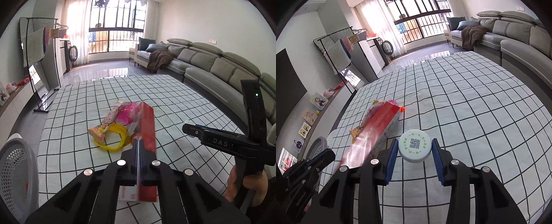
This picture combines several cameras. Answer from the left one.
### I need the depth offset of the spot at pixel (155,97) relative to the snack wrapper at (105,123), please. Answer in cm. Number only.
17.9

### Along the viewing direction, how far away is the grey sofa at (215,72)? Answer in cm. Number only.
113.2

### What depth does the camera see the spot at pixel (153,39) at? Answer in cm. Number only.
201.7

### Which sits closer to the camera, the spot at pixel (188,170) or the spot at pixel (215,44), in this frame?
spot at pixel (188,170)

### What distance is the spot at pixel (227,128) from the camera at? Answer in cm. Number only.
29.9

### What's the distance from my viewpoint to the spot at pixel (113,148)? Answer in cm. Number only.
21.0

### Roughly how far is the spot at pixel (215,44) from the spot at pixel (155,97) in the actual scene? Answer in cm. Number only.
202.5

